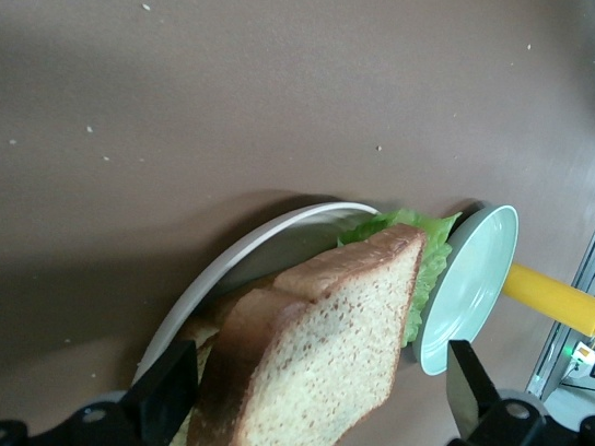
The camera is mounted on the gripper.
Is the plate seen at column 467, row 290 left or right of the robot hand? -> right
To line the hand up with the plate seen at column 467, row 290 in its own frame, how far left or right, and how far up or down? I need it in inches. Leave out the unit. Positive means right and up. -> [6.1, -3.7]
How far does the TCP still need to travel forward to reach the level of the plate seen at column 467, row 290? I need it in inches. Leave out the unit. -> 13.8
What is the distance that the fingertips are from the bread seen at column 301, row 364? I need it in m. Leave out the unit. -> 0.013
